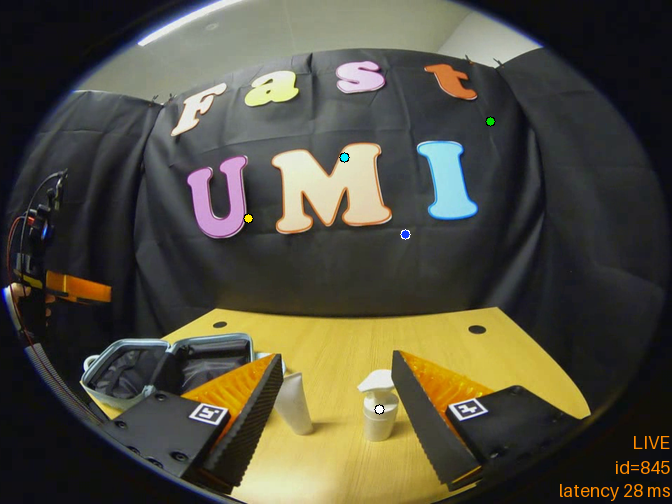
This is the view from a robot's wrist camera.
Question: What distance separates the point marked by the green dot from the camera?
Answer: 58.3 centimeters

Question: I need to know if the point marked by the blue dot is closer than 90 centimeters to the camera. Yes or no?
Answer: yes

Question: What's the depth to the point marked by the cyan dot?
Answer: 69.6 centimeters

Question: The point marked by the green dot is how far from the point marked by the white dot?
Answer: 106.1 centimeters

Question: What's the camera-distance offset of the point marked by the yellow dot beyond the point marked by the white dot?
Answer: 54.4 centimeters

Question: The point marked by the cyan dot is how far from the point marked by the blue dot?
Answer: 35.4 centimeters

